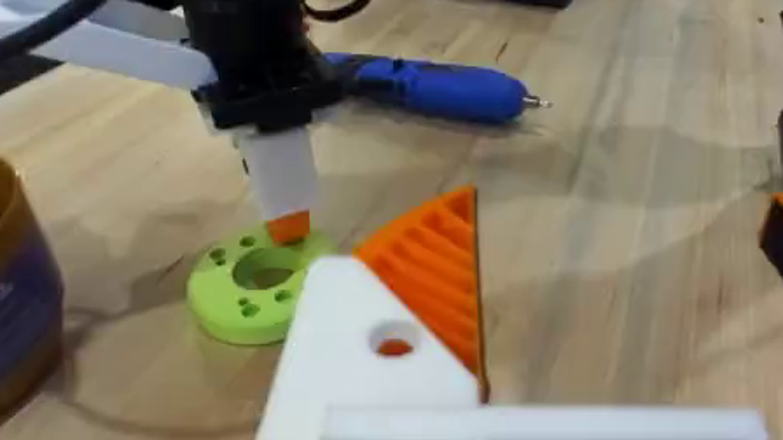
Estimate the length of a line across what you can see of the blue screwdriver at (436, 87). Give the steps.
True size ≈ 4.6 cm
Opposite edges: (433, 116), (439, 64)
Apparent size = sqrt((439 - 433)^2 + (116 - 64)^2) = 52 px
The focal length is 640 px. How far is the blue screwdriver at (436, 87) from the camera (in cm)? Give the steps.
Distance = focal length * true size / apparent size = 640 * 4.6 / 52 = 56.6 cm
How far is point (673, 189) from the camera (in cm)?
48.4
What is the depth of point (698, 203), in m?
0.470
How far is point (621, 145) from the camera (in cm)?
53.5
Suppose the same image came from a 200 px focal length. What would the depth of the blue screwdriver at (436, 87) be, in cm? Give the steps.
Distance = focal length * true size / apparent size = 200 * 4.6 / 52 = 17.7 cm
